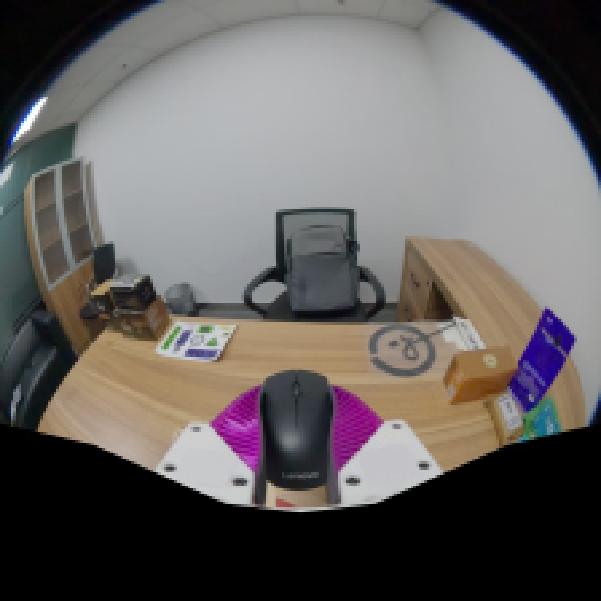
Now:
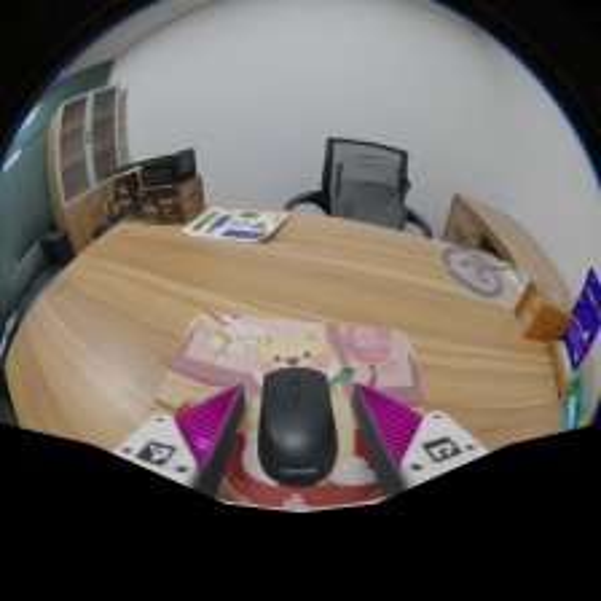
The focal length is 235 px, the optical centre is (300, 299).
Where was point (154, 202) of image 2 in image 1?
[128, 322]
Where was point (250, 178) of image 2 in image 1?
[216, 254]
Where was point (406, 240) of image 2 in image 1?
[336, 333]
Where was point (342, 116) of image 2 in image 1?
[290, 181]
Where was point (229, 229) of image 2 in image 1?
[190, 347]
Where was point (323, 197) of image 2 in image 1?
[280, 272]
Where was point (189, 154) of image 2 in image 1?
[146, 282]
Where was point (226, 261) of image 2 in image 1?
[190, 382]
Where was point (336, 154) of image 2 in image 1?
[286, 228]
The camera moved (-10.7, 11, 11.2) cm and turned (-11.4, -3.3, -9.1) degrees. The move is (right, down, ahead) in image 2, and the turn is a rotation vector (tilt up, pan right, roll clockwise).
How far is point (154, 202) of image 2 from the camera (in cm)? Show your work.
Same point in image 1: (128, 322)
Lens distortion: too large to triangulate
Estimated depth ≈ 43.2 cm
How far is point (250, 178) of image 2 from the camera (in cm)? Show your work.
Same point in image 1: (216, 254)
Lens distortion: too large to triangulate
Estimated depth ≈ 156.6 cm
